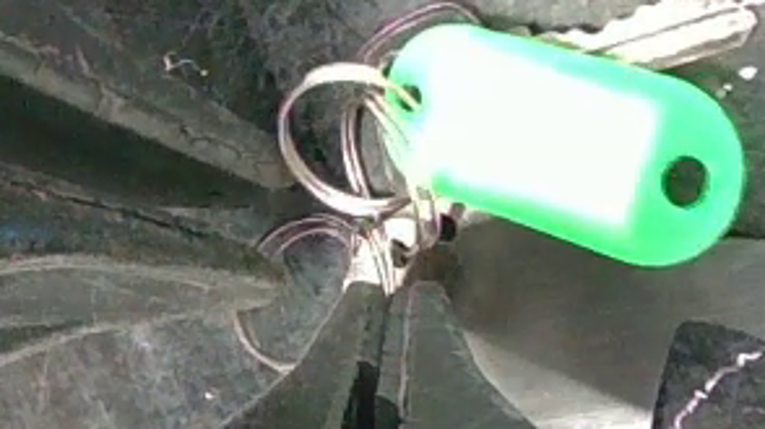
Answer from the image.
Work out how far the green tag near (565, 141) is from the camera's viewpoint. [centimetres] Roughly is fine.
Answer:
13 cm
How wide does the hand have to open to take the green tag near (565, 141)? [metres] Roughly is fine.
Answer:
0.02 m
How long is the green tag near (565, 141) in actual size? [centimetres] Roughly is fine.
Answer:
5 cm
